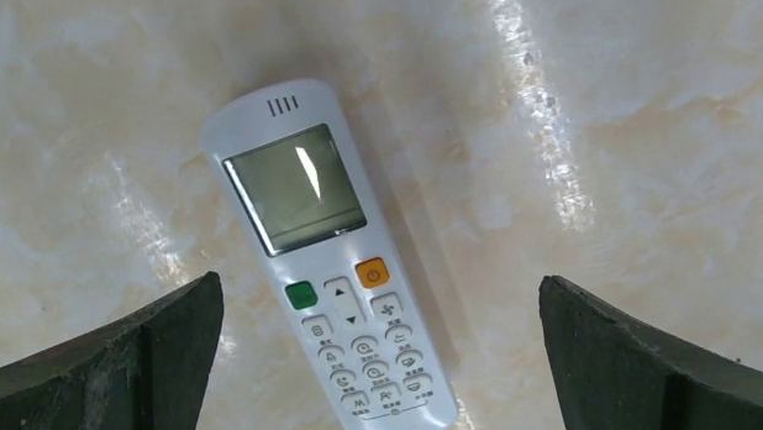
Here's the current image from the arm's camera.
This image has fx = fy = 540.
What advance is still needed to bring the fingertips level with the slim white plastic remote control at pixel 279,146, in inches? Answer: 1.7in.
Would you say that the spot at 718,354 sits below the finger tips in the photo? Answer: Yes.
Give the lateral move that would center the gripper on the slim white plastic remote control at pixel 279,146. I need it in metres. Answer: Left 0.032m.
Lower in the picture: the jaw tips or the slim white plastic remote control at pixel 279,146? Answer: The jaw tips.
